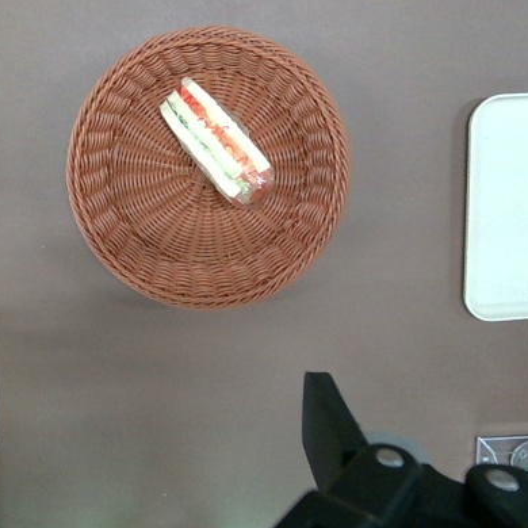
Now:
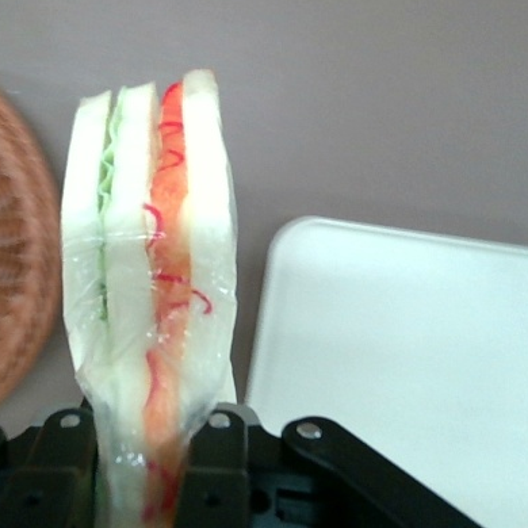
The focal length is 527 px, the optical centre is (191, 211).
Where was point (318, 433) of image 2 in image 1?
on the gripper
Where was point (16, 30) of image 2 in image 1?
[277, 9]
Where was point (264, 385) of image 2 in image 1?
[477, 223]
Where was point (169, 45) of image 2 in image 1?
out of view
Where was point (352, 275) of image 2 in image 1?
out of view
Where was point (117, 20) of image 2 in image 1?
out of view
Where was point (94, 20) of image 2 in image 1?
out of view
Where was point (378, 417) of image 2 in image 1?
out of view
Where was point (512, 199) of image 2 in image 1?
out of view
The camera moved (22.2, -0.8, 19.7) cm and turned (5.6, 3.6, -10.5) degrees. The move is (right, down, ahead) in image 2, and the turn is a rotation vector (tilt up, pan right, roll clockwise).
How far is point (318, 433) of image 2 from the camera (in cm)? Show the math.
In image 1: it moves with the camera, so can't triangulate
Depth by eye ≈ 10.9 cm
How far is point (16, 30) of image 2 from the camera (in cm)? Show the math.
In image 1: (277, 9)
Lens distortion: small
With the camera's turn undone = (277, 9) rotated by (-5.6, -3.6, 10.5) degrees = (271, 83)
Disparity in x = 271 - 16 = 255 px
Pixels from centre = 271 - 191 = 80 px
Depth = (focal length * move right - pixels from centre * move ahead) / disparity = (527 * 22.2 - 80 * 19.7) / 255 = (11699.4 - 1576) / 255 = 10123.4 / 255 = 39.7 cm
